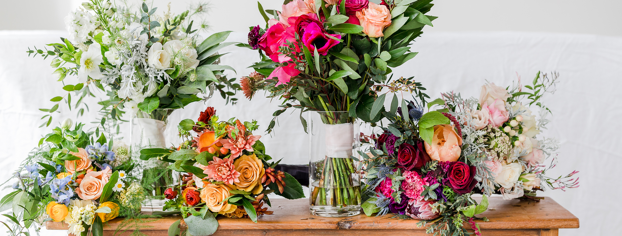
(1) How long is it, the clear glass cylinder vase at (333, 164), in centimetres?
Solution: Looks like 20.0 cm.
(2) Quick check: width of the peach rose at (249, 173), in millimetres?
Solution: My estimate is 71 mm.
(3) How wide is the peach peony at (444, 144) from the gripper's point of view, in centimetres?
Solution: 6.5 cm or so.
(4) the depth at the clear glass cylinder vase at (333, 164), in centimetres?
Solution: The camera is 86.5 cm from the clear glass cylinder vase at (333, 164).
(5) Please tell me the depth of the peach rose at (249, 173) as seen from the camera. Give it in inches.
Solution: It's roughly 32.4 in from the lens.
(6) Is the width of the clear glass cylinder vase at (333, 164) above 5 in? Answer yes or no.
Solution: no
